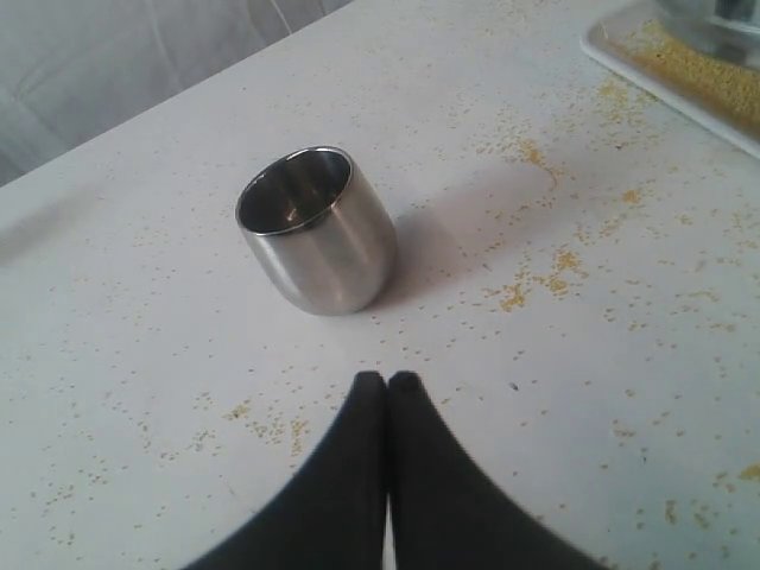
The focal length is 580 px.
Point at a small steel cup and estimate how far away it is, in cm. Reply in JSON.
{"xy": [312, 219], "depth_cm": 27.6}
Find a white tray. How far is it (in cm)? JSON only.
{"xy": [613, 29], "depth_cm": 43.3}
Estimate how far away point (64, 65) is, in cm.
70.5
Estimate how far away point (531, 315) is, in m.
0.285
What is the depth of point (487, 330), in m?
0.287
